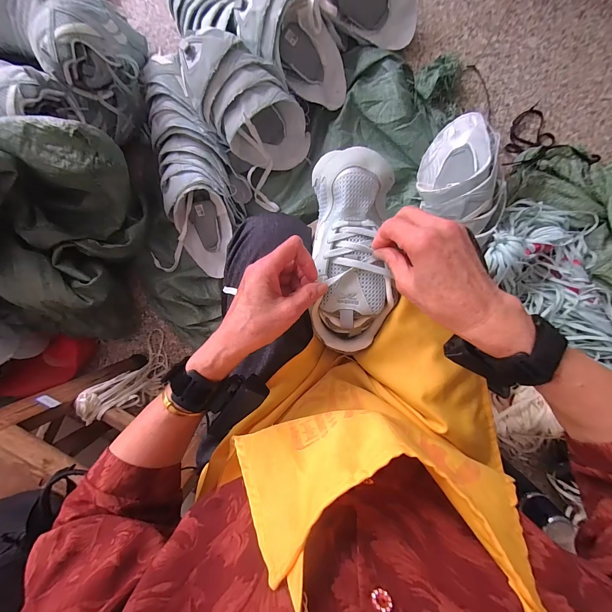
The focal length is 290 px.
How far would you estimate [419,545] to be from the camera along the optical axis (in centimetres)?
19.7

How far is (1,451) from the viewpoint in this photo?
41.5cm

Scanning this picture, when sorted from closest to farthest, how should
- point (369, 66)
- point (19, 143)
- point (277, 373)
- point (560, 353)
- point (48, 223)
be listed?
point (560, 353) → point (277, 373) → point (19, 143) → point (48, 223) → point (369, 66)

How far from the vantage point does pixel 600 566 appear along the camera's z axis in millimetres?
210

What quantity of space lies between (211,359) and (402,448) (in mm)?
173

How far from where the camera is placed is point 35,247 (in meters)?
0.587

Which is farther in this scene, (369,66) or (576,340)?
(369,66)

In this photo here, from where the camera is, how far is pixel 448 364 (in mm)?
338

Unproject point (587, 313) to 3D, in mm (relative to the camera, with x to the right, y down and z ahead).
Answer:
(564, 15, 590)

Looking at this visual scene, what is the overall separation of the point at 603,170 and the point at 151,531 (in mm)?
1041

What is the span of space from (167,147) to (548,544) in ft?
2.805

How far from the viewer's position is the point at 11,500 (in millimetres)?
397

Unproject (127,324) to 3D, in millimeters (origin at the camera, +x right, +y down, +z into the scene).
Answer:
(-518, 55, 838)

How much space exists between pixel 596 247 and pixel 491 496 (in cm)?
72.8

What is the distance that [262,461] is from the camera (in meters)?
0.253

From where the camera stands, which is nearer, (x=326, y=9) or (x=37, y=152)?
(x=37, y=152)

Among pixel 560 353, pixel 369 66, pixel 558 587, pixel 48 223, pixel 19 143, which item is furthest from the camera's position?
pixel 369 66

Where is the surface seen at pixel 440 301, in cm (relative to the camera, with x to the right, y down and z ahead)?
(11.8, -0.4, 25.8)

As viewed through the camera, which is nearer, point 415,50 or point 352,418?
point 352,418

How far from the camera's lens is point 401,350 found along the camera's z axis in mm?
353

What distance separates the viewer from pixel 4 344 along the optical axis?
0.680 metres

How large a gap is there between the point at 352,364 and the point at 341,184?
224 mm

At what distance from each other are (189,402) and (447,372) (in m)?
0.280
